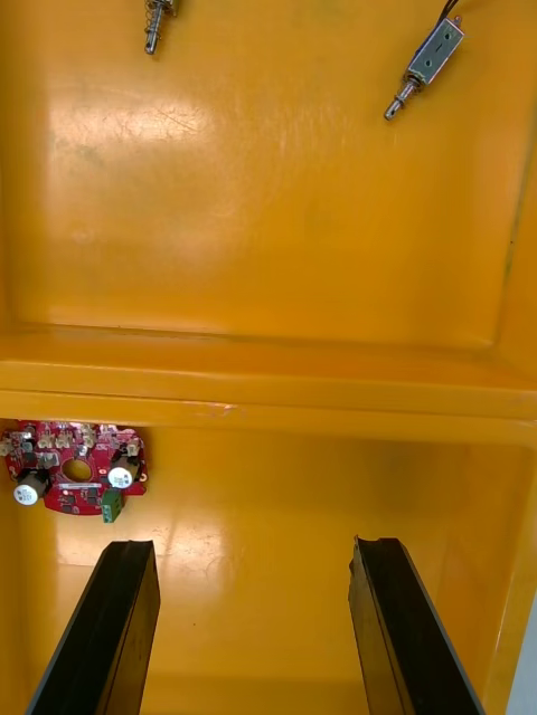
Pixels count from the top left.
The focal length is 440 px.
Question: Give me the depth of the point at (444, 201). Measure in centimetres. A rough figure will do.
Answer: The point at (444, 201) is at a depth of 25cm.

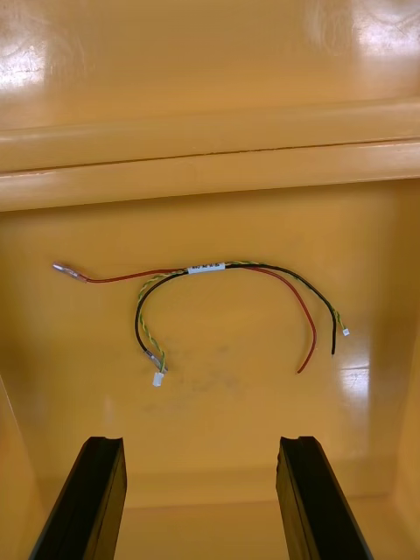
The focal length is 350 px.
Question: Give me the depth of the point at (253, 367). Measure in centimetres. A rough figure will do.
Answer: The point at (253, 367) is at a depth of 25cm.

